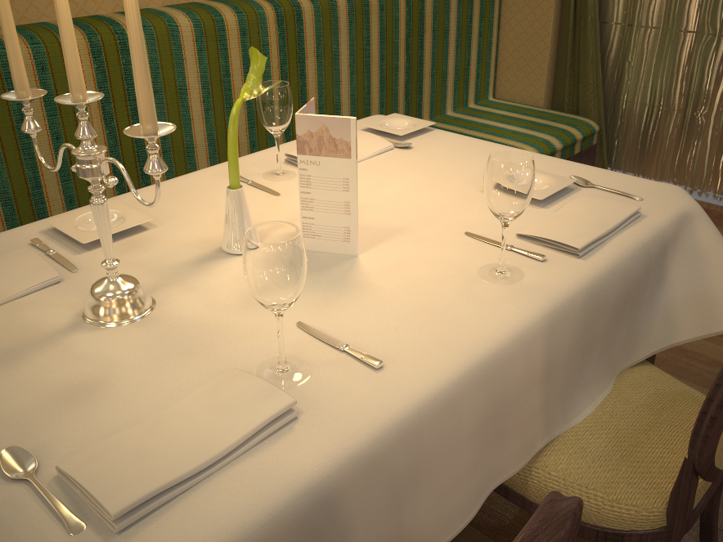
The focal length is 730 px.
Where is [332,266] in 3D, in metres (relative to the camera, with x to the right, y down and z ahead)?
(-0.05, -0.01, 1.37)

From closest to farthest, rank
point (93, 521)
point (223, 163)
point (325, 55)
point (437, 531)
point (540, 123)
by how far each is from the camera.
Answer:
point (93, 521), point (437, 531), point (223, 163), point (325, 55), point (540, 123)

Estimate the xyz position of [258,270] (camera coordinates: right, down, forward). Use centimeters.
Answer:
(-14, 0, 95)

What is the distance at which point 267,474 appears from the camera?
89 centimetres

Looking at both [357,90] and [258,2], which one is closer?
[258,2]

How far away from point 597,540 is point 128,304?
2.93 ft

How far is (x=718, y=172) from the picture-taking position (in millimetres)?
3504

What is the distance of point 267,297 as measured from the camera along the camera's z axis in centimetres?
97

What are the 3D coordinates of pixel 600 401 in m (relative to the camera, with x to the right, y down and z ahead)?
(0.46, 0.25, 1.41)

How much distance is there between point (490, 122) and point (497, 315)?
2.54 meters

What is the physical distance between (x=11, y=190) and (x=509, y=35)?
8.71ft

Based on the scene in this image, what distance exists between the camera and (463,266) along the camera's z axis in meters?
1.36

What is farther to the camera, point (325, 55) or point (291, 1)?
point (325, 55)

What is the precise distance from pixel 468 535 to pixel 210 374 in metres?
0.97

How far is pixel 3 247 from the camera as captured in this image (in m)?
1.45

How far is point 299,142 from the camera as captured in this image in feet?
4.36

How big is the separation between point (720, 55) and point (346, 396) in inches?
121

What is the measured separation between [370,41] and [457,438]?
2389mm

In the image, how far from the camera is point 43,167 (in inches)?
88.3

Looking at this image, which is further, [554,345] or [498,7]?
[498,7]

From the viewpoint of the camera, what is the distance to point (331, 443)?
94 cm

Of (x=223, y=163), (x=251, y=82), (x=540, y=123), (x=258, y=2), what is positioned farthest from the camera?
(x=540, y=123)

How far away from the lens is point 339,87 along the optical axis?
3.08 meters
